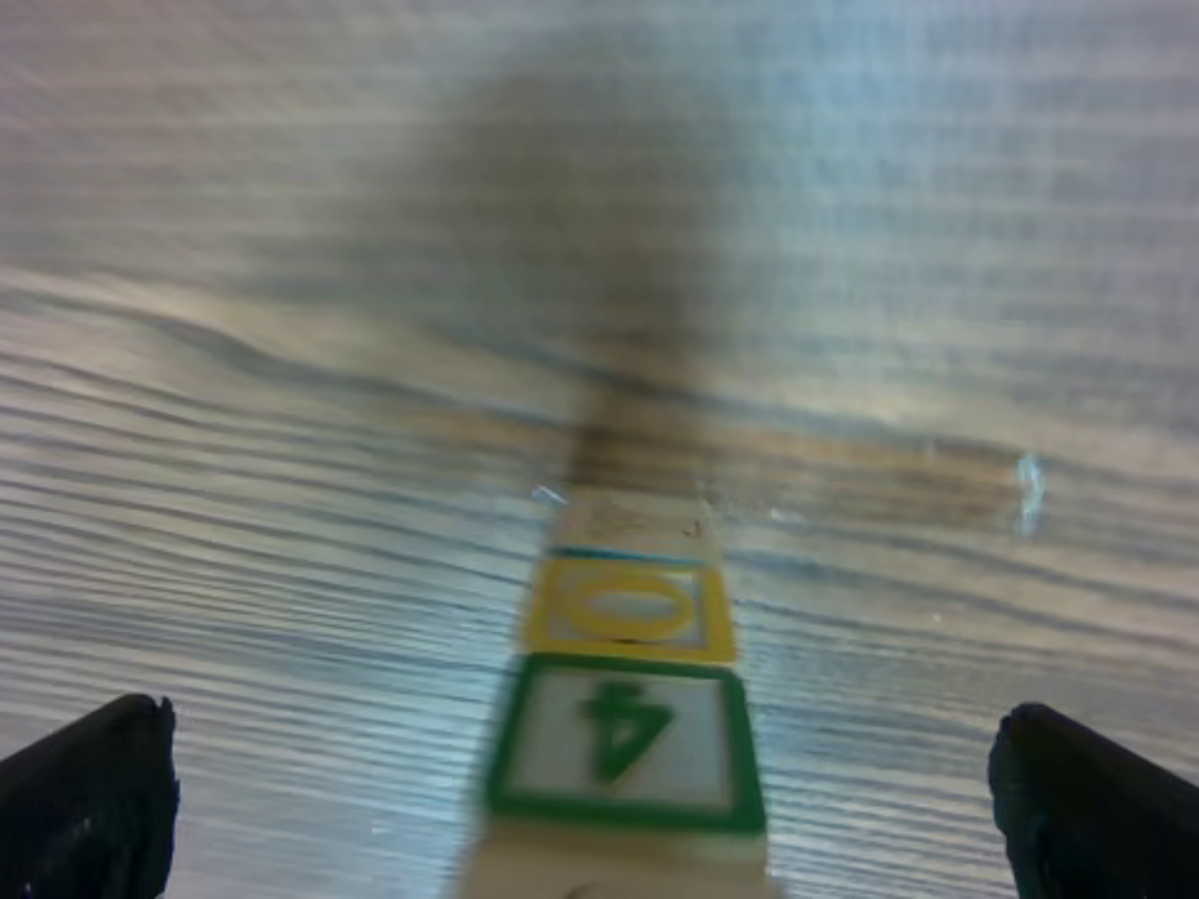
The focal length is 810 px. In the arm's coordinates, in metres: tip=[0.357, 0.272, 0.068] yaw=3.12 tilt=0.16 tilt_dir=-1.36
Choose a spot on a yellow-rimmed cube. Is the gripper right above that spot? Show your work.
Yellow-rimmed cube: at (620, 608)
Going straight down, the gripper lands at: (603, 743)
Error right in the picture: about 0.002 m
Error up in the picture: about 0.005 m
Picture right, in the arm's axes = (cos(yaw), sin(yaw)) = (cos(3.12), sin(3.12)) = (-1.000, 0.022)
Picture up, in the arm's axes = (-sin(yaw), cos(yaw)) = (-0.022, -1.000)
Move = error right * picture right + error up * picture up = 0.002 * (-1.000, 0.022) + 0.005 * (-0.022, -1.000) = (-0.002, -0.005) m
Target = tip + move = (0.357, 0.272) + (-0.002, -0.005) = (0.355, 0.267) m
Length of the move = sqrt((-0.002)^2 + (-0.005)^2) = 0.005 m
Lined up (within 0.02 m)? 0.005 < 0.02, so yes
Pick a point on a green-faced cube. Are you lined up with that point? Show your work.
Green-faced cube: at (625, 752)
Going straight down, the gripper lands at: (603, 743)
Error right in the picture: about 0.003 m
Error up in the picture: about 0.004 m
Picture right, in the arm's axes = (cos(yaw), sin(yaw)) = (cos(3.12), sin(3.12)) = (-1.000, 0.022)
Picture up, in the arm's axes = (-sin(yaw), cos(yaw)) = (-0.022, -1.000)
Move = error right * picture right + error up * picture up = 0.003 * (-1.000, 0.022) + 0.004 * (-0.022, -1.000) = (-0.003, -0.004) m
Target = tip + move = (0.357, 0.272) + (-0.003, -0.004) = (0.354, 0.268) m
Length of the move = sqrt((-0.003)^2 + (-0.004)^2) = 0.005 m
Lined up (within 0.02 m)? 0.005 < 0.02, so yes
